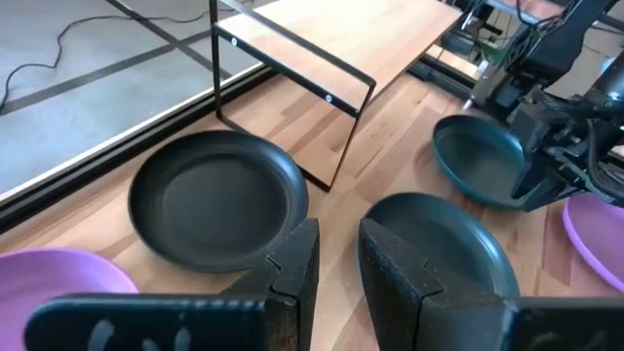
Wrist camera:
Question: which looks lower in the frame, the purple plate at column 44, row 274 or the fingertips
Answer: the purple plate at column 44, row 274

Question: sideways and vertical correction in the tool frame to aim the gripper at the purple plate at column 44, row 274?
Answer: 24.9 cm left, then 11.9 cm down

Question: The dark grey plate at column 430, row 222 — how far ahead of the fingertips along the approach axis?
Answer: 28.2 cm

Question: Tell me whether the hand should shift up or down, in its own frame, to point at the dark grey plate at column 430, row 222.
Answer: down

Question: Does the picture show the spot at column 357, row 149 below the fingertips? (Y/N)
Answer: N

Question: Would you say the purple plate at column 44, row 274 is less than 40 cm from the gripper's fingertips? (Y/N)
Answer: Y

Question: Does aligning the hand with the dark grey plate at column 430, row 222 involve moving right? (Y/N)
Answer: Y

